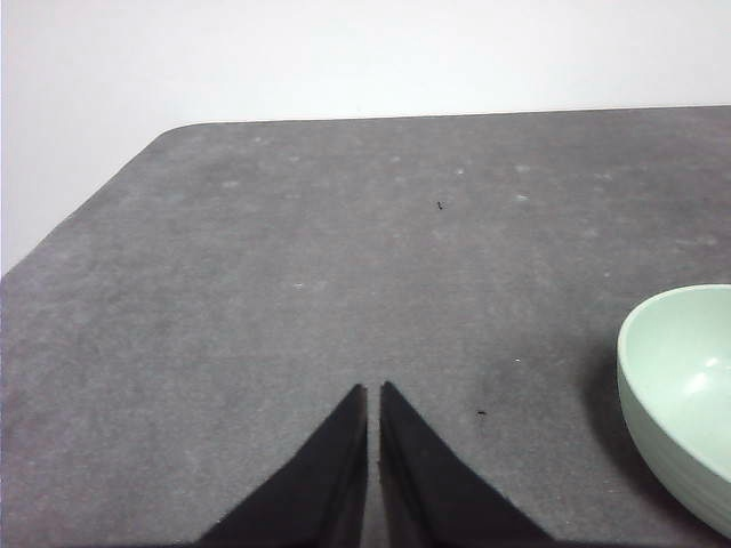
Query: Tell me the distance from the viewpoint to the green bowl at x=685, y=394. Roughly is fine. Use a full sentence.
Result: The green bowl at x=685, y=394 is at a depth of 27 centimeters.
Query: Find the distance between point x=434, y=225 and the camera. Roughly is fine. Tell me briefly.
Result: The picture puts point x=434, y=225 at a depth of 45 centimeters.
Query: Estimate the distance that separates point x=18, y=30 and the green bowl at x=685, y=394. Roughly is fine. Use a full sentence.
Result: Going straight from point x=18, y=30 to the green bowl at x=685, y=394 covers 80 centimeters.
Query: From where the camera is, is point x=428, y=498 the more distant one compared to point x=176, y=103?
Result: No.
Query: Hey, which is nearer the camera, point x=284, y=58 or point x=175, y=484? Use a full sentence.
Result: From the camera's viewpoint, the closer of point x=284, y=58 and point x=175, y=484 is point x=175, y=484.
